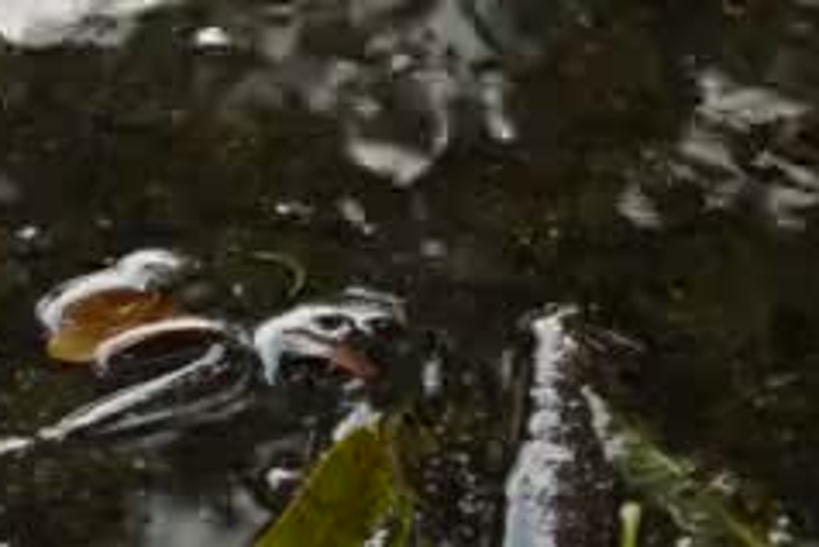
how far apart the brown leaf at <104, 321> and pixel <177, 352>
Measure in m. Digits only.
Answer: 0.01
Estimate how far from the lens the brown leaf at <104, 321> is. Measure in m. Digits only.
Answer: 0.44
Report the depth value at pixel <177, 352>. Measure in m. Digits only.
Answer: 0.43
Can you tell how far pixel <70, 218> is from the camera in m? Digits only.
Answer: 0.45
